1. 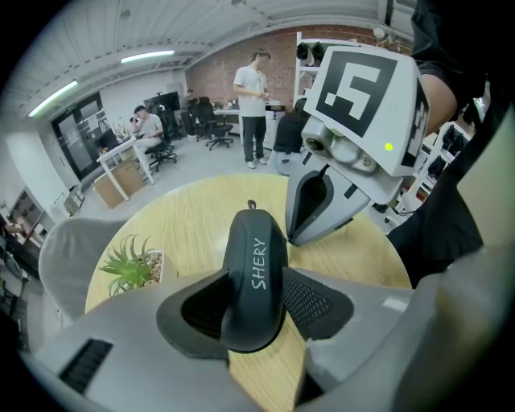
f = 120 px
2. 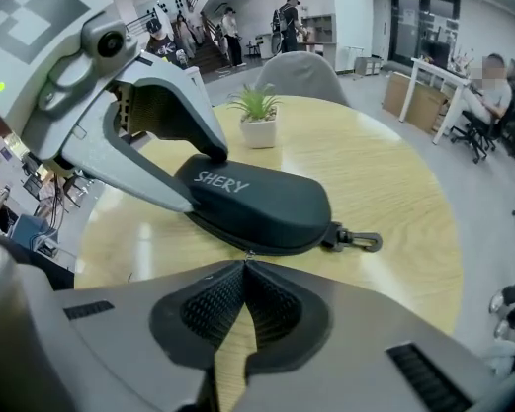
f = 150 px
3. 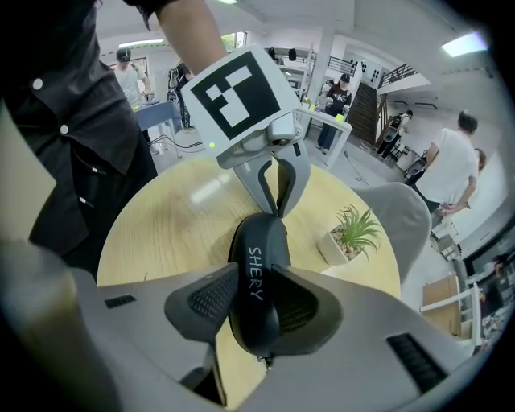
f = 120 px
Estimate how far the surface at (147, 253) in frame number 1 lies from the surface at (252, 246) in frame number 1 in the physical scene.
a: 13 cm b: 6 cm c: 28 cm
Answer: a
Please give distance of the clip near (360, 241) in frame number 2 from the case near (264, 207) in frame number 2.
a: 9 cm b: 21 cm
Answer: a
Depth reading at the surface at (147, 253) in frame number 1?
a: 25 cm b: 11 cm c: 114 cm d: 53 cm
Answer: b
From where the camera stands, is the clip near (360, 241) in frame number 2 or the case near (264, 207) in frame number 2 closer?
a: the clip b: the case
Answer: b
